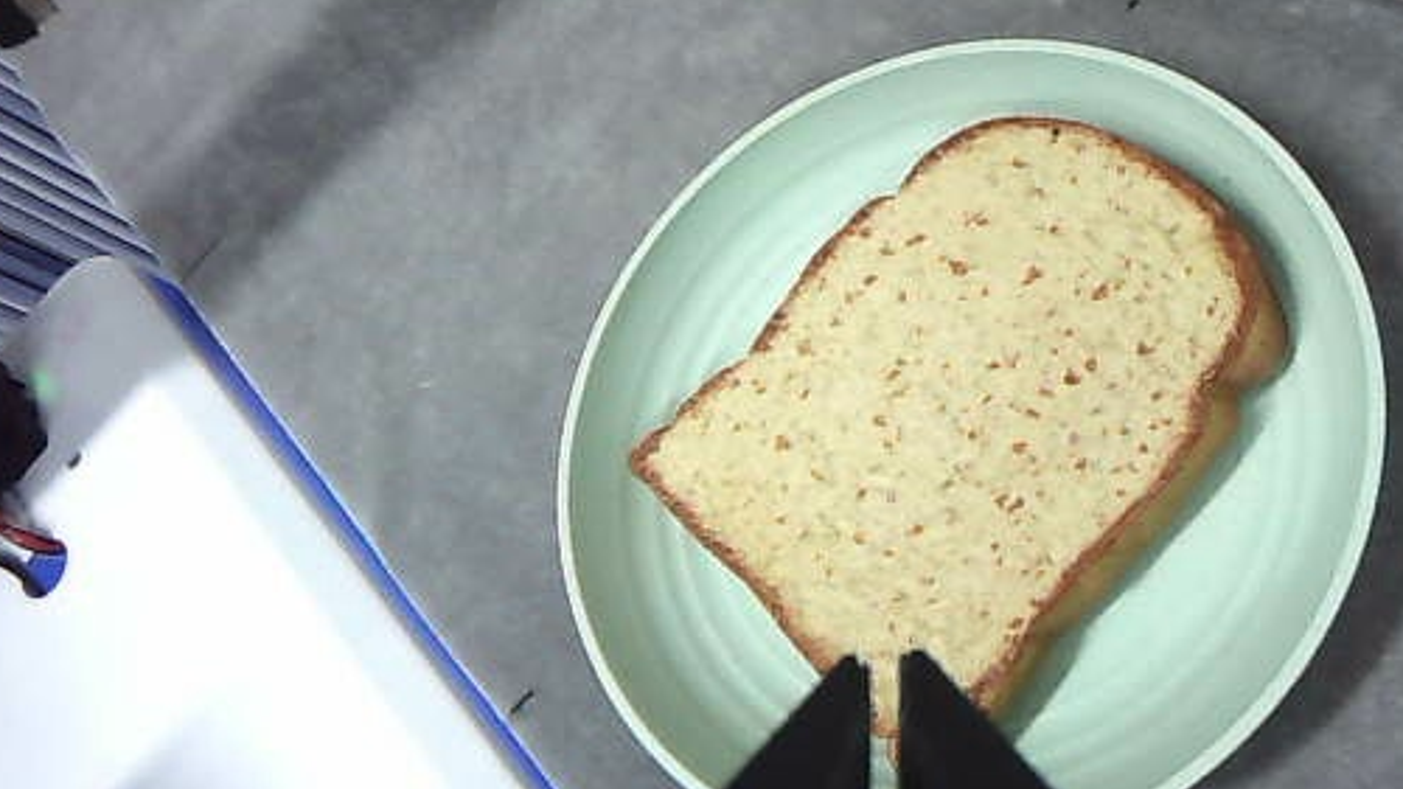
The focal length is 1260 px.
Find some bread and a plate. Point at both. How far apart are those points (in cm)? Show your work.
Bread: at (989, 388), depth ≈ 29.3 cm
Plate: at (1165, 683), depth ≈ 27.5 cm
Gap across the image ≈ 7.4 cm
Depth gap = 29.3 - 27.5 = 1.8 cm
Total distance = √(gap across the image² + depth gap²) = √(7.4² + 1.8²) = 7.6 cm
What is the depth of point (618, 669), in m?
0.306
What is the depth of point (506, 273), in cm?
39.5
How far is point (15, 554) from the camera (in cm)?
42.8
